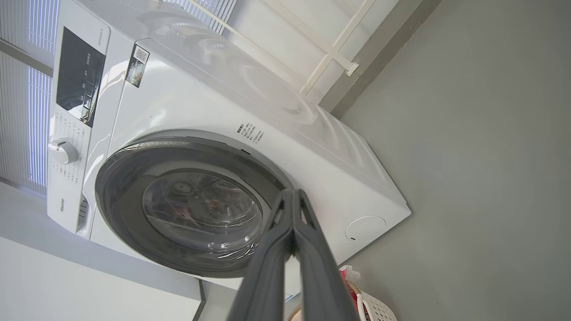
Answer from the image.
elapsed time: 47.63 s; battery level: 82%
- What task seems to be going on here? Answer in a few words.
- Probably doing laundry
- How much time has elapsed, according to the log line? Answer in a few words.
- 47.63 s
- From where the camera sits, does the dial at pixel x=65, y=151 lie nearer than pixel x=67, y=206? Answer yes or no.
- Yes.
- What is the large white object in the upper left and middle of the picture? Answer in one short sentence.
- It is a front-loading washing machine.
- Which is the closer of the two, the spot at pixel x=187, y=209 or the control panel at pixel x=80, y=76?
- The closer one is the control panel.
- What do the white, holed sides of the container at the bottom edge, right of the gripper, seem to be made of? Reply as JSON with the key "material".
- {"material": "plastic"}
